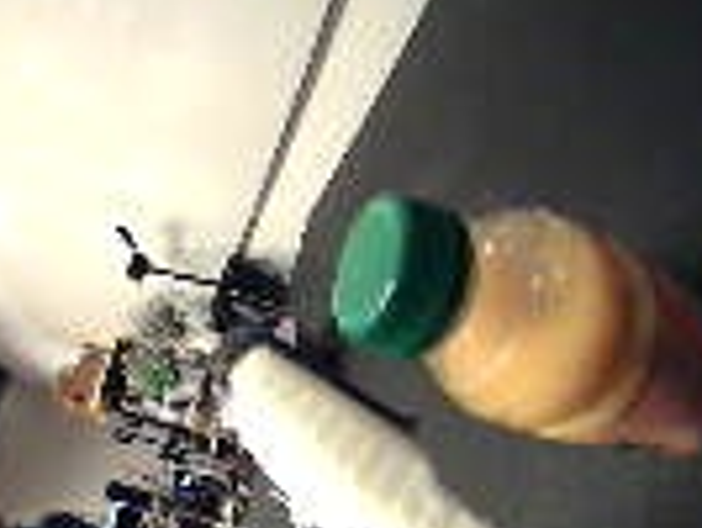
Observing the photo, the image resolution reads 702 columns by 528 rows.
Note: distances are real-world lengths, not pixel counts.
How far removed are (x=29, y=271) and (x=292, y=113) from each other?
1.590 m

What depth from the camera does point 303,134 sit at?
0.936 m

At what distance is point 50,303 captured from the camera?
6.132 ft

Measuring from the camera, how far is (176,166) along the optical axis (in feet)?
3.368

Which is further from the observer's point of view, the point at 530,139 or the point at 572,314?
the point at 530,139

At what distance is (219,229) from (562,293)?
1254 millimetres

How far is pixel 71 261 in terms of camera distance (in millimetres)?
1476

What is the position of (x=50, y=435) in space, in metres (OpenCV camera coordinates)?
(-3.563, 2.237, 3.961)

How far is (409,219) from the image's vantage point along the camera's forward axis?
0.102 metres

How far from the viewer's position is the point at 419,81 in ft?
2.229

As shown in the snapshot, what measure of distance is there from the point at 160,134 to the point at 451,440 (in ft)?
3.058

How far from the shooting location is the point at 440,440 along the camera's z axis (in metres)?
0.376

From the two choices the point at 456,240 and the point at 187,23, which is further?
the point at 187,23

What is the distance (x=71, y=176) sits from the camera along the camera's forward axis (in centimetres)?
105.0

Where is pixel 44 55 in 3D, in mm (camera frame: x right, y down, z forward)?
(-660, -502, 704)

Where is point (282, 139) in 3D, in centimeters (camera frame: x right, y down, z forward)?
(-15.3, -30.1, 98.0)

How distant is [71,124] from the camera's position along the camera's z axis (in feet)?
2.893

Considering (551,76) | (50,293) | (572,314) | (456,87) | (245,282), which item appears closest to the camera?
(572,314)

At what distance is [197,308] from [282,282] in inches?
19.82

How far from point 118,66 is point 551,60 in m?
0.829

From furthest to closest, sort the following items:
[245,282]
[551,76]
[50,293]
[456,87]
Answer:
[50,293]
[245,282]
[456,87]
[551,76]

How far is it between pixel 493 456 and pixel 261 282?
3.995 ft

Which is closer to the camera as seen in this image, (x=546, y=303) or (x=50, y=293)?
(x=546, y=303)
